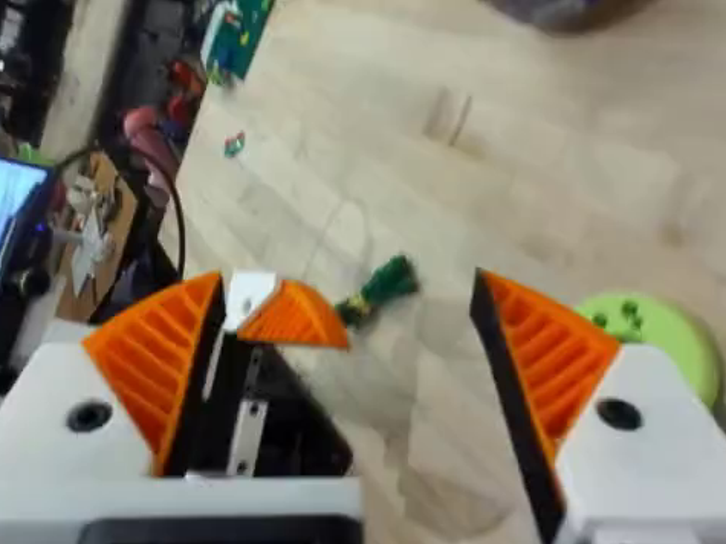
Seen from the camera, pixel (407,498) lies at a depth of 45.9 centimetres.
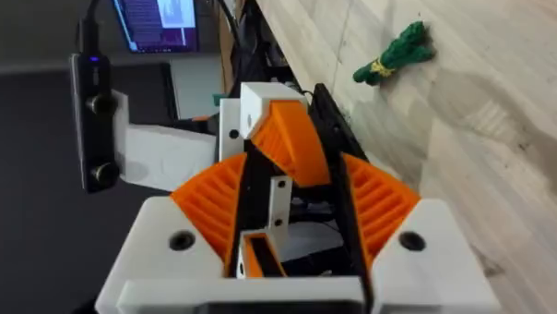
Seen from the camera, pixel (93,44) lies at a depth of 28.2 centimetres.
